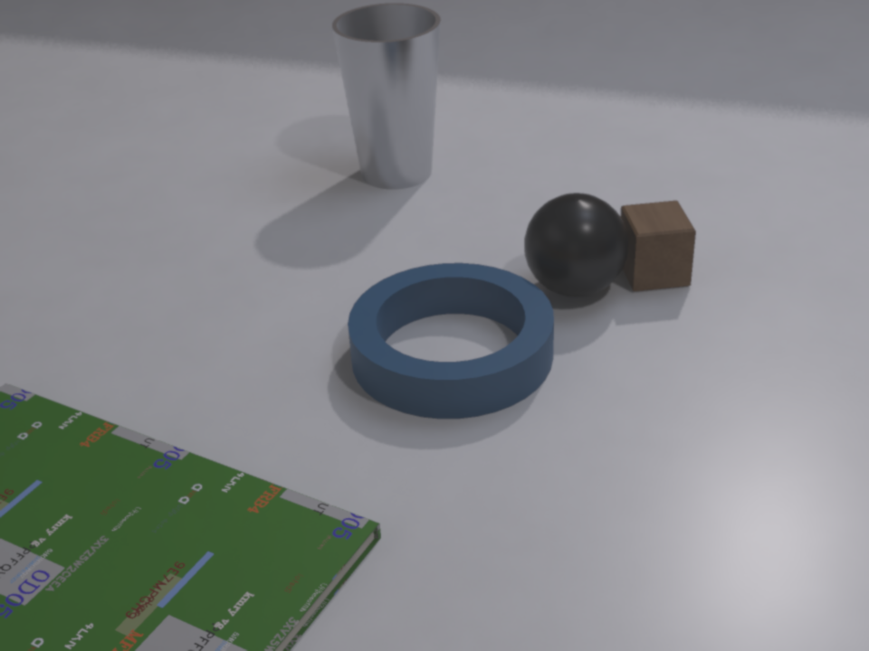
Question: i need the depth for the cup seen at (x=390, y=89)
(Unit: centimetres)
Answer: 71.6cm

Question: Report the depth value at the point at (x=300, y=571). (Unit: centimetres)
Answer: 47.8cm

Question: Work out how far the block seen at (x=658, y=246) is from the camera's viewpoint. (Unit: centimetres)
Answer: 63.7cm

Question: In terms of distance to the camera, which is greater: the point at (x=166, y=537) or the ball seen at (x=576, y=244)?
Answer: The ball seen at (x=576, y=244)

Question: need distance the point at (x=166, y=537) to the cup seen at (x=390, y=89)
(Unit: centimetres)
Answer: 33.2cm

Question: Less than 40cm from the camera: is that where the point at (x=621, y=251) is?
Answer: No

